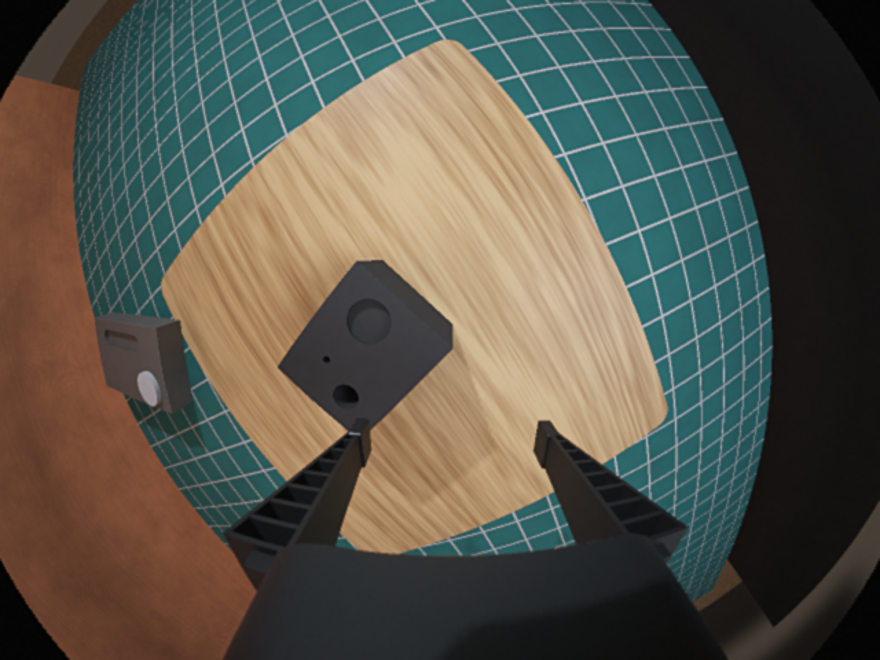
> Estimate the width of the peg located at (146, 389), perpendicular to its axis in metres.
0.04
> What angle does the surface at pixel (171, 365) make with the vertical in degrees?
0
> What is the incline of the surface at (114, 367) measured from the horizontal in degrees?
0
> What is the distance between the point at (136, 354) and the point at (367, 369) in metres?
0.29
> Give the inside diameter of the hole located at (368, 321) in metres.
0.03
